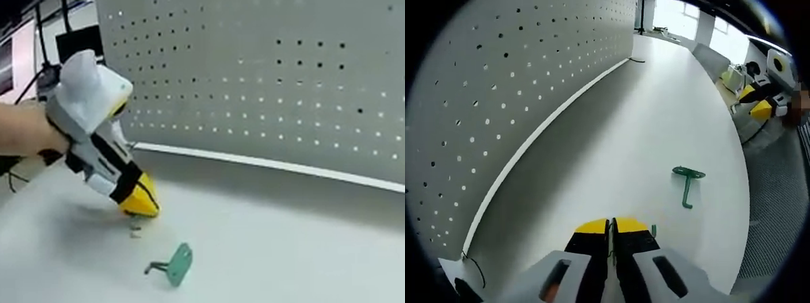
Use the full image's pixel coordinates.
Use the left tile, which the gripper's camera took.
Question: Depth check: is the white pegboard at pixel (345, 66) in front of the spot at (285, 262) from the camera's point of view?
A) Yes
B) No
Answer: B

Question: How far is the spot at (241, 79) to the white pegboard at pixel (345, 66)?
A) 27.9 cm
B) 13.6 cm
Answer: B

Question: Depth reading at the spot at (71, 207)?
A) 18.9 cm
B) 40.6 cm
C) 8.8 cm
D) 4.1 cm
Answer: B

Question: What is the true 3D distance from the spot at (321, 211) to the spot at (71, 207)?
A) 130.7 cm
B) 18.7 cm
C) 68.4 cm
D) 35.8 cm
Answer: D

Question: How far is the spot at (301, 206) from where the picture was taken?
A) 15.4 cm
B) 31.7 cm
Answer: B

